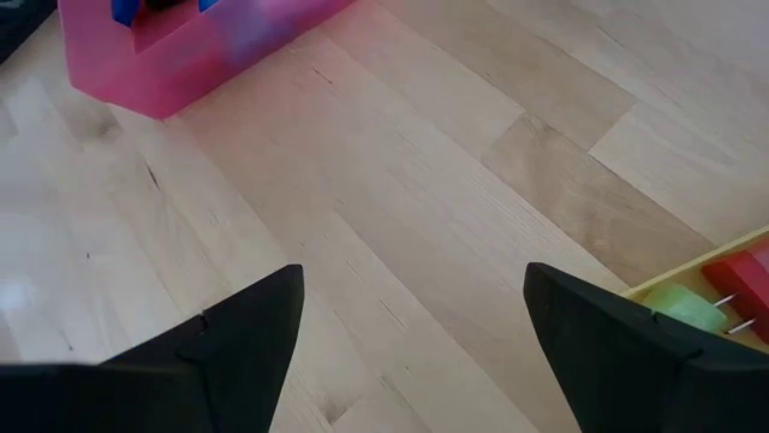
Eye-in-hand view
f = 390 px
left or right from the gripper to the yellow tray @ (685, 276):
right
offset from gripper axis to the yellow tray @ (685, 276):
right 15.3 centimetres, then down 4.8 centimetres
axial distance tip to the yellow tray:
9.1 centimetres
